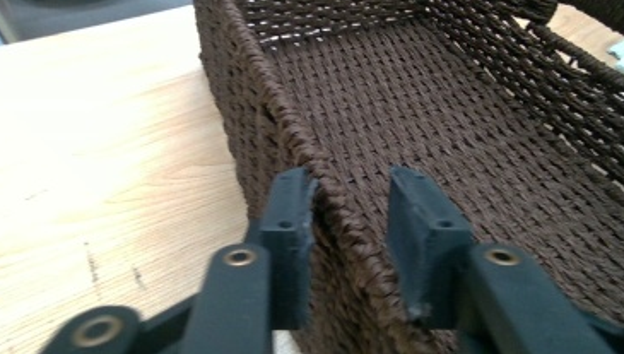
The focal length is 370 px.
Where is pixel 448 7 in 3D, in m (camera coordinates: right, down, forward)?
(0.135, -0.167, 0.365)

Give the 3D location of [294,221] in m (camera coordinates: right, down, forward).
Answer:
(-0.004, 0.009, 0.078)

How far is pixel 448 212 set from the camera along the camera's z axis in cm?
8.1

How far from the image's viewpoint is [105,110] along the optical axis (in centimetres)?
30.3

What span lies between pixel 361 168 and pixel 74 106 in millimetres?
240

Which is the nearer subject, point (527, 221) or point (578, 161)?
point (527, 221)

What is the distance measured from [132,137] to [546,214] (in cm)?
30.3

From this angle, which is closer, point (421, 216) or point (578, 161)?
point (421, 216)

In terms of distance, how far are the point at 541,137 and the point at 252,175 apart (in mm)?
235

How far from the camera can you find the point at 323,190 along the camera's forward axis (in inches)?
4.02

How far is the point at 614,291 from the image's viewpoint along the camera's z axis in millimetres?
219

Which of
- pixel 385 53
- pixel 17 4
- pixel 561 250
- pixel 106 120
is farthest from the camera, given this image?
pixel 17 4

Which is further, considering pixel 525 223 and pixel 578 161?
pixel 578 161

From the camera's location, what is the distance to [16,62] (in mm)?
338

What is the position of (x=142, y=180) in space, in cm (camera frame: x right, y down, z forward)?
(-11.8, 0.2, 25.8)

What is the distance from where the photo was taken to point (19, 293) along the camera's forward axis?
0.20 m

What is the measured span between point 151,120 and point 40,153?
8.0 cm

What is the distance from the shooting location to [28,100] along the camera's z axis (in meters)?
0.30

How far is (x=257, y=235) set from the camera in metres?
0.08

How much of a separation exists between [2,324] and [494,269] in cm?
23.7

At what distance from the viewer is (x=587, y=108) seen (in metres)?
0.28

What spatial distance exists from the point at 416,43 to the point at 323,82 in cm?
11.5

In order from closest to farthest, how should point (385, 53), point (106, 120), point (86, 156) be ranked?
point (86, 156), point (106, 120), point (385, 53)
